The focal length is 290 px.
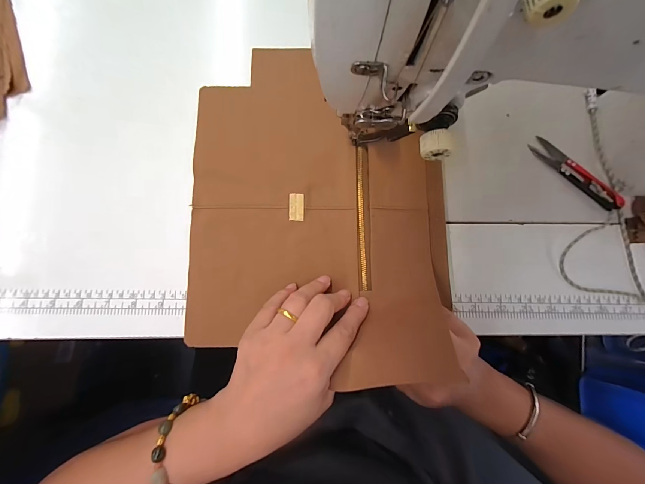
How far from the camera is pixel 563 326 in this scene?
287mm

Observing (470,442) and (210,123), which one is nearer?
(210,123)

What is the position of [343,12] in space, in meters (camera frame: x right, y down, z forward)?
(0.009, -0.097, 0.123)

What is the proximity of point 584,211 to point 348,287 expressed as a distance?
0.845 ft

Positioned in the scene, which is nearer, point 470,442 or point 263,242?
point 263,242

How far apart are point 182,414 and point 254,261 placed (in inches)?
5.65

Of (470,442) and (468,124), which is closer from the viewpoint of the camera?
(468,124)

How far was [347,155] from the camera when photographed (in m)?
0.30

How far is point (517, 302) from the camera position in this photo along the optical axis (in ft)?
0.95

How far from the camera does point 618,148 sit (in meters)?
0.29

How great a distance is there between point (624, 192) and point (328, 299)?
1.076 ft

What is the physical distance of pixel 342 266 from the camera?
0.950ft

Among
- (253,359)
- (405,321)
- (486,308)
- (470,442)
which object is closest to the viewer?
(253,359)

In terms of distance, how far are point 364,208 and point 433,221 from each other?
72 mm

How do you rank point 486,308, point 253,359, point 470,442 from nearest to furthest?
point 253,359 → point 486,308 → point 470,442

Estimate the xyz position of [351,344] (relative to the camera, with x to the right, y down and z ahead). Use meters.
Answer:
(0.024, 0.084, 0.240)

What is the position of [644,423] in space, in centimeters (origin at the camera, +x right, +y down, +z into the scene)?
(46.0, 26.0, 41.5)

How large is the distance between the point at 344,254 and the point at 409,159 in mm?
121

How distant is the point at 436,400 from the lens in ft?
0.79

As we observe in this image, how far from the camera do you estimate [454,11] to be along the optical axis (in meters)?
0.12

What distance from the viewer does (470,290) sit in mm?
289

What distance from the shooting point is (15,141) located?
0.31m

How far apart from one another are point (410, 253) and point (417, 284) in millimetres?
33
